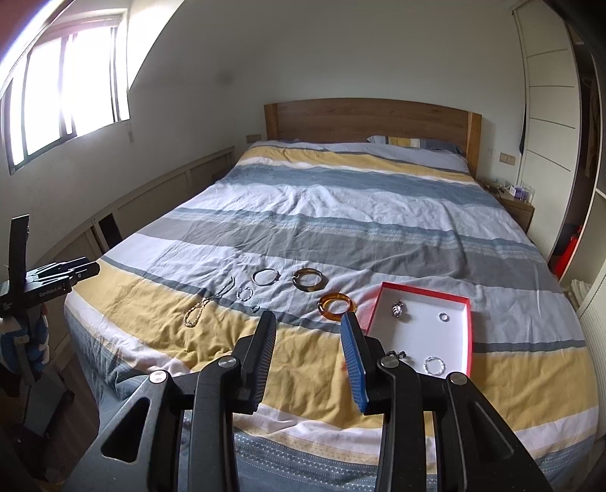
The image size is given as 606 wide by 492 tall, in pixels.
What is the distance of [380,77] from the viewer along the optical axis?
138.0 cm

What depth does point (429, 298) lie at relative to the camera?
1.502 ft

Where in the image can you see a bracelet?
(434, 365)

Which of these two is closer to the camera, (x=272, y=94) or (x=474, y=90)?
(x=474, y=90)

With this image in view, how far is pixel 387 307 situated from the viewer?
0.475 metres

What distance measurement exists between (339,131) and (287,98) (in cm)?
57.7

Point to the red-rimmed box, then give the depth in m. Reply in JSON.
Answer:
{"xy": [424, 293], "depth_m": 0.460}

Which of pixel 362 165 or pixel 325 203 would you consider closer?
pixel 325 203

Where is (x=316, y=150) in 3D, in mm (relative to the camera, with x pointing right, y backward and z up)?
(58, -1544, 766)

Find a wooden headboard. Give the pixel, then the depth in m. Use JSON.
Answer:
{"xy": [371, 117], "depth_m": 1.576}

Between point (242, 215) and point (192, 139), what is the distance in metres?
1.359

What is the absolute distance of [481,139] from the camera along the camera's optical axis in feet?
4.459

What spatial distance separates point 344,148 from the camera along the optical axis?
151.8 centimetres

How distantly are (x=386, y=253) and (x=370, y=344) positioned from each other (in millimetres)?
567

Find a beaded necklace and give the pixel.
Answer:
(199, 306)

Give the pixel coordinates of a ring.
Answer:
(443, 316)

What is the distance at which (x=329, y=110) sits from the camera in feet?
5.428

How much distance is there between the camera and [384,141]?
5.197 feet

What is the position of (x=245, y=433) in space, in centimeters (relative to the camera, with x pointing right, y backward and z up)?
(-9.6, -27.1, -26.6)

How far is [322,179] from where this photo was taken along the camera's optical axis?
118.2 cm

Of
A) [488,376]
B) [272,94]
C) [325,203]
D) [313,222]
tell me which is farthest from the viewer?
[272,94]

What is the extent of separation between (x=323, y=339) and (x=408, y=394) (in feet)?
1.248

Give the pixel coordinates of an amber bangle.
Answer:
(336, 302)
